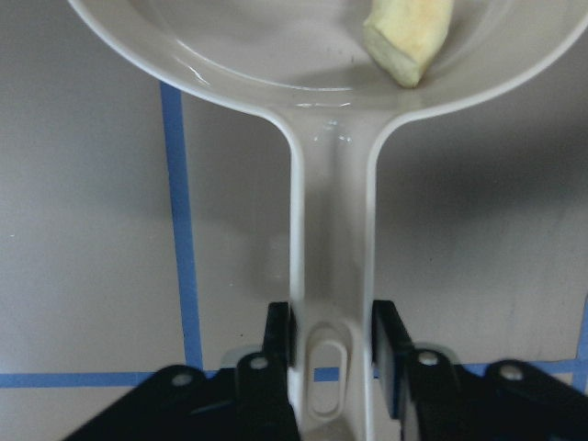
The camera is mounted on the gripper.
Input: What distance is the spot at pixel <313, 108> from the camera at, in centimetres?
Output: 18.1 cm.
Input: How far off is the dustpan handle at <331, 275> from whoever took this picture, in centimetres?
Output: 16.9 cm.
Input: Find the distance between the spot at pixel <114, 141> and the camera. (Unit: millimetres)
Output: 216 mm.
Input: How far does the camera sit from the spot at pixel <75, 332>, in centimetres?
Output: 24.3 cm.
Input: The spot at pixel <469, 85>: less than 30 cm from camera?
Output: Yes.
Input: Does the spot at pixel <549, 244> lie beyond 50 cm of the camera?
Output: No.
